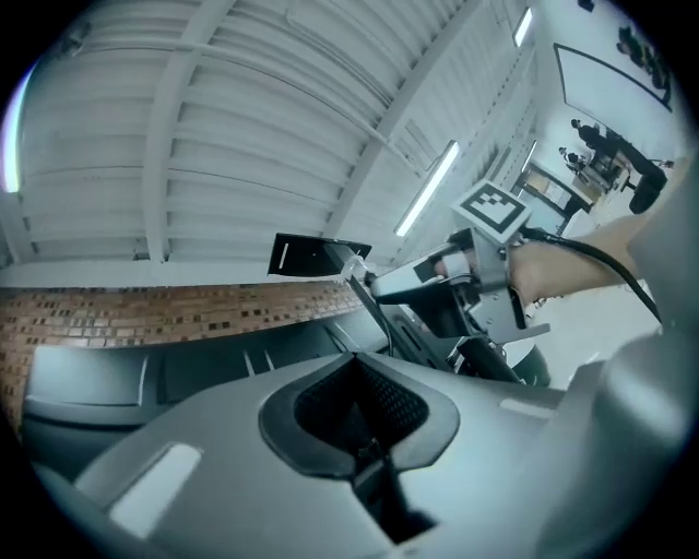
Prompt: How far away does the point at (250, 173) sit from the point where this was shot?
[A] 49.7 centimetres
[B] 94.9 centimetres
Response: [B]

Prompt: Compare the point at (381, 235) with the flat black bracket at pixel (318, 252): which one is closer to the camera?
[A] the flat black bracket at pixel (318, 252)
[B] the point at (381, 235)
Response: [A]

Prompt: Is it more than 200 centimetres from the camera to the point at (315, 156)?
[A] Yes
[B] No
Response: [B]

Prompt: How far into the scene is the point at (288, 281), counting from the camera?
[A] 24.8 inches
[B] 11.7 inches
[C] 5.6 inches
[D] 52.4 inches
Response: [D]

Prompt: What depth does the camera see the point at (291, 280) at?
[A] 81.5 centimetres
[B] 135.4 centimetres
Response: [B]

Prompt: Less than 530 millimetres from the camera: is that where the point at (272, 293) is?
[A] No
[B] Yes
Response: [A]

